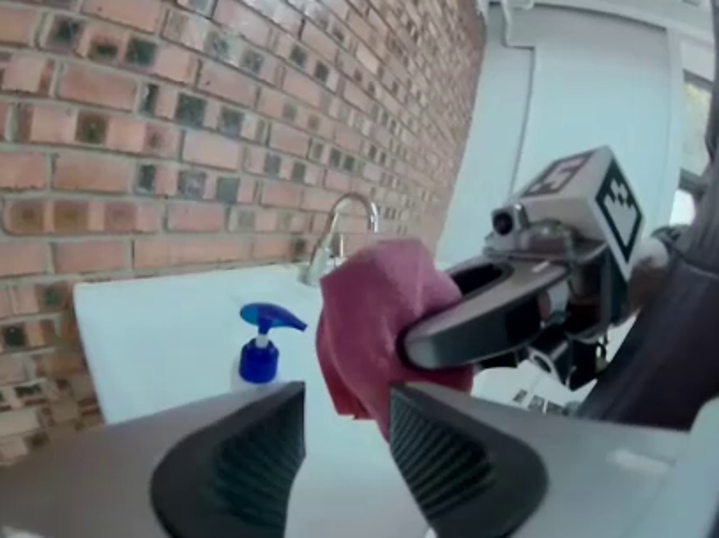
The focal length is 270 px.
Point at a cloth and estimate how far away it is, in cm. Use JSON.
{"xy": [373, 327], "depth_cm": 13.7}
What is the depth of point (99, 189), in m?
0.301
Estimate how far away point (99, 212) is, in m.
0.312
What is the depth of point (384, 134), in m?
0.840
